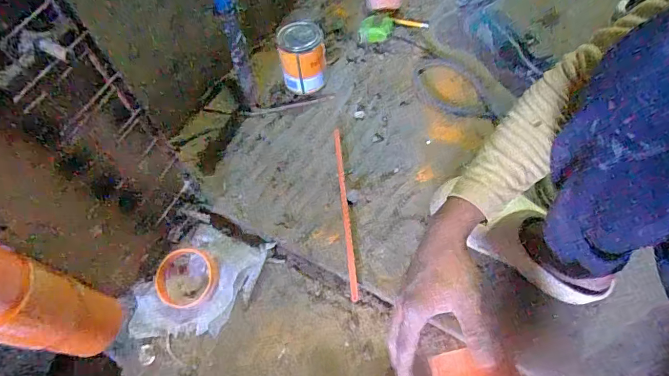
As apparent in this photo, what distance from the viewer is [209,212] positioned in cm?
68.4

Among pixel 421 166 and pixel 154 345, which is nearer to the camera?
pixel 154 345

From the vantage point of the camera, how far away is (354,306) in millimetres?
631

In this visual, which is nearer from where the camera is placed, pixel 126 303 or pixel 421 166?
pixel 126 303

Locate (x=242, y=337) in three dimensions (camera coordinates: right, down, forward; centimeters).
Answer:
(-14.1, 22.8, 62.4)

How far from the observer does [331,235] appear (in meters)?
0.67

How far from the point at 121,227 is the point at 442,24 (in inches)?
28.39

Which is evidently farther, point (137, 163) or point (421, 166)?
point (421, 166)

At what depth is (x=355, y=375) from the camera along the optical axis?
0.58 metres

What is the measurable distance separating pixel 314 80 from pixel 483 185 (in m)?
0.45

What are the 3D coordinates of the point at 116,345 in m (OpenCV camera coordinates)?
(-0.319, 0.230, 0.600)

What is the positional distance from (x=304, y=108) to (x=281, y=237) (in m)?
0.26

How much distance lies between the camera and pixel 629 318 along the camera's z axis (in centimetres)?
55.3

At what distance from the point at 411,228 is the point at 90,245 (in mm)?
483

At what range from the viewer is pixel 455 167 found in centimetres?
69.8

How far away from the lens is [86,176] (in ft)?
1.93

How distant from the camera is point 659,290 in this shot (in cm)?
54.5

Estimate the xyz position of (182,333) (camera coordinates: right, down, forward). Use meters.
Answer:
(-0.230, 0.221, 0.622)

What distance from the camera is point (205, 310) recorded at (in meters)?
0.64

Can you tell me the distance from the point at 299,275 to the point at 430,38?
55.0 cm

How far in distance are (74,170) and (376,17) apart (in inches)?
25.14
